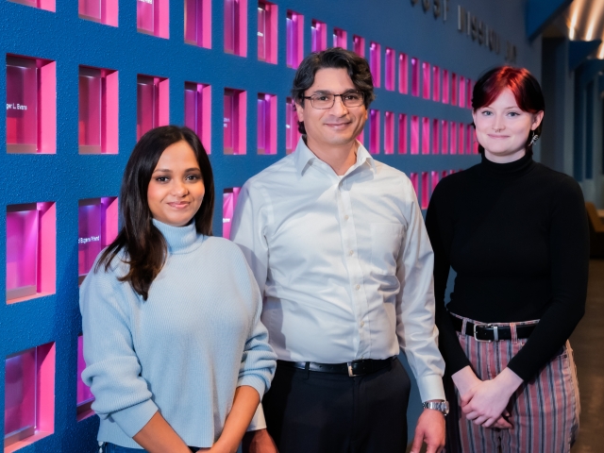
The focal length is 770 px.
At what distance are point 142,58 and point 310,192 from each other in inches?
22.3

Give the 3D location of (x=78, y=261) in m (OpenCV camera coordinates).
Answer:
(-0.53, 0.08, 1.82)

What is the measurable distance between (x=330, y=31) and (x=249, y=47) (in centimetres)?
79

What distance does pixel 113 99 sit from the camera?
1907mm

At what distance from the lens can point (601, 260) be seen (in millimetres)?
10917

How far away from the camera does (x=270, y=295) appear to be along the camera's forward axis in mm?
1892

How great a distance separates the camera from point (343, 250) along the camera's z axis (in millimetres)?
1867

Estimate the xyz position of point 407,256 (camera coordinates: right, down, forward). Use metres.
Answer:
(0.27, 0.08, 1.99)

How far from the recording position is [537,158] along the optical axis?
32.4 feet

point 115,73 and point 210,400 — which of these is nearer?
point 210,400

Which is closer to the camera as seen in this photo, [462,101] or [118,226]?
[118,226]

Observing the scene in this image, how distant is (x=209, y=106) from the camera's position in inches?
91.4

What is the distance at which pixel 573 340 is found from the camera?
6.16m

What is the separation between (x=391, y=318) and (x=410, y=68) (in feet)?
8.88

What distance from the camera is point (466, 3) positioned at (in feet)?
18.2

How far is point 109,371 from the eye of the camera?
1.43m

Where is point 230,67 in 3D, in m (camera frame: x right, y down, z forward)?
(-0.22, -0.50, 2.42)

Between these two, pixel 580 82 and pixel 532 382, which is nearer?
pixel 532 382

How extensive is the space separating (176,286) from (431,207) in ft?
2.80

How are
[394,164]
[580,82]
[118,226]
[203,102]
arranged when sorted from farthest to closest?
[580,82]
[394,164]
[203,102]
[118,226]

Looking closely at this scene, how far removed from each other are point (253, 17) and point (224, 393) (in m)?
1.41

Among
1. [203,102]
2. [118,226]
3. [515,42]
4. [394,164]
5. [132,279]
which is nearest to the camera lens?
[132,279]

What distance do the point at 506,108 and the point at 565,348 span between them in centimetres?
63
